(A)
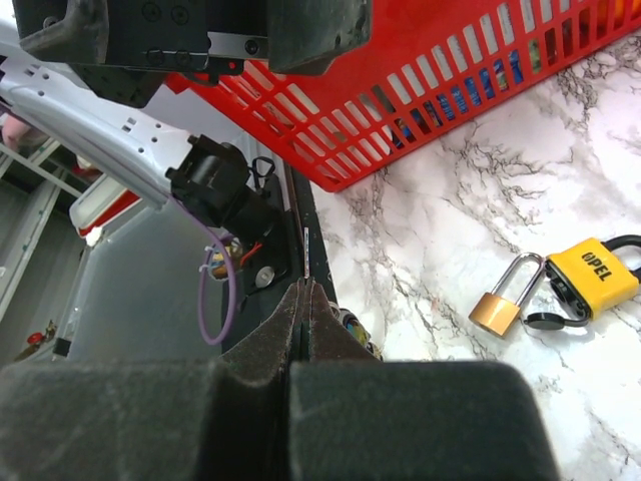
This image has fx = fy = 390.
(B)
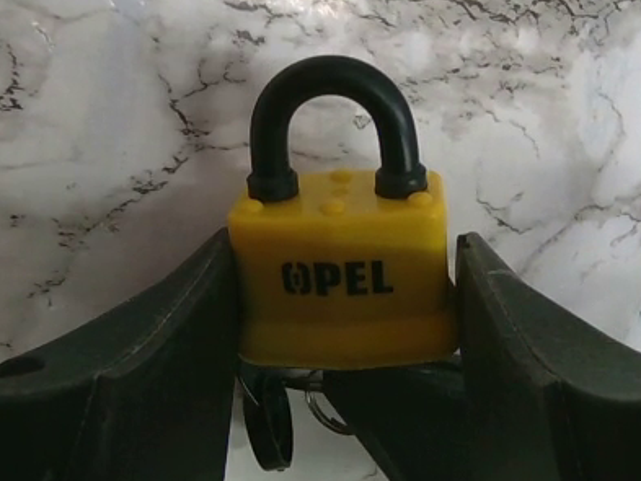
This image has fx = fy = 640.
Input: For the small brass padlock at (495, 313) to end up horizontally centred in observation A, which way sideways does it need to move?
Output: left
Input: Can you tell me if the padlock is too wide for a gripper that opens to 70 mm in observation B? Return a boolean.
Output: False
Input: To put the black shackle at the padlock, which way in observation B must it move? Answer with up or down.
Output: down
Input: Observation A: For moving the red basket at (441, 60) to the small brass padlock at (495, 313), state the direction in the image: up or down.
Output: down
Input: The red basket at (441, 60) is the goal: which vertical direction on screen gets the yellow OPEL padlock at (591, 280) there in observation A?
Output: up
